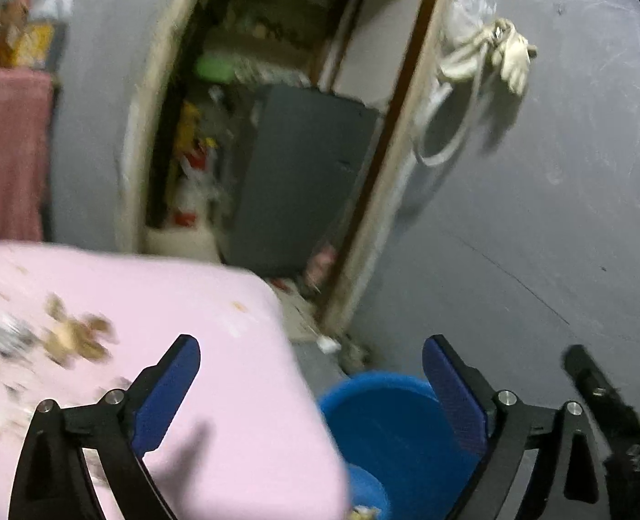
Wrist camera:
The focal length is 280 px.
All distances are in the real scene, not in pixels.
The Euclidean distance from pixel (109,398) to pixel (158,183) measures 150.6 centimeters.
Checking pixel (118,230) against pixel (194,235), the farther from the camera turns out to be pixel (194,235).
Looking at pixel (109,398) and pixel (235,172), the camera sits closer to pixel (109,398).
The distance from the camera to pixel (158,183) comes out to 126.3 centimeters.
